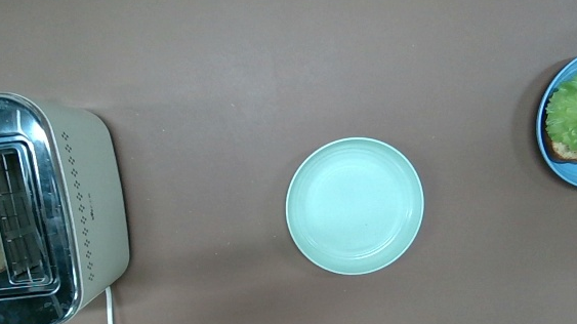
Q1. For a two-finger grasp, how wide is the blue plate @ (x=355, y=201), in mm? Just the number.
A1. 199

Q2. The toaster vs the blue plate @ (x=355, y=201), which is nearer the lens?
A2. toaster

